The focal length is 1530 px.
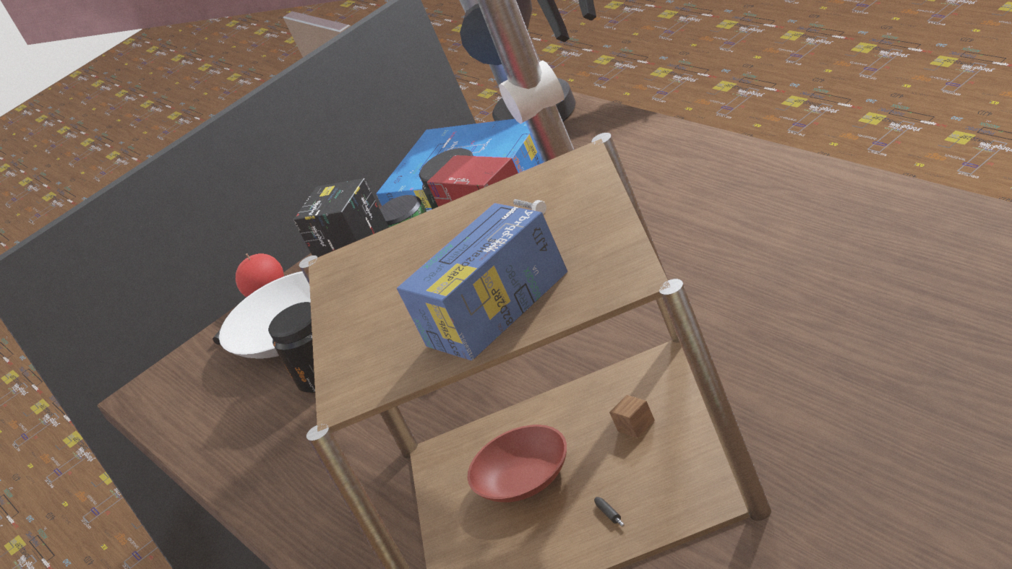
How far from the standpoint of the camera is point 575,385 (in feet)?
5.691

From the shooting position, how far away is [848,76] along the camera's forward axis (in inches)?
153.14

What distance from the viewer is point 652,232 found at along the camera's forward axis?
6.401 ft

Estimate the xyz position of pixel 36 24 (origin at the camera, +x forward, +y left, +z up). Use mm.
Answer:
(6836, 2094, 1162)

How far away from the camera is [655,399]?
1.658 meters

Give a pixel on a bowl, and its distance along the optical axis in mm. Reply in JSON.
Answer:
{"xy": [517, 463], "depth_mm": 1651}

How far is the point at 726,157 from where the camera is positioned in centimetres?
203.4

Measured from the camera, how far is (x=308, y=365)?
1911mm

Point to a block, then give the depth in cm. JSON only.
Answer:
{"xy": [632, 416], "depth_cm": 160.4}

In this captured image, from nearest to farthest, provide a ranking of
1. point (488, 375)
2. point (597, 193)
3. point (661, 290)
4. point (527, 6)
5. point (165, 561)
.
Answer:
point (661, 290) < point (597, 193) < point (488, 375) < point (527, 6) < point (165, 561)

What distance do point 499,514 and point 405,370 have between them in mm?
288

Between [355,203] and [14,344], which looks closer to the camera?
[355,203]

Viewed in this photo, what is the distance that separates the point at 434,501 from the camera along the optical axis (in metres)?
1.660

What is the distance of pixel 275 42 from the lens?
5.731 meters

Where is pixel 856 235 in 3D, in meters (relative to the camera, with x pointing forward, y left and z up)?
(1.779, -0.406, 0.057)

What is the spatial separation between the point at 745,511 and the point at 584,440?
23.8cm

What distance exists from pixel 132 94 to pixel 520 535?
463.7 cm

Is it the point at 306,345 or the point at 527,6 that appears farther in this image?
the point at 527,6

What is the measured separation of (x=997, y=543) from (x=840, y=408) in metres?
0.256
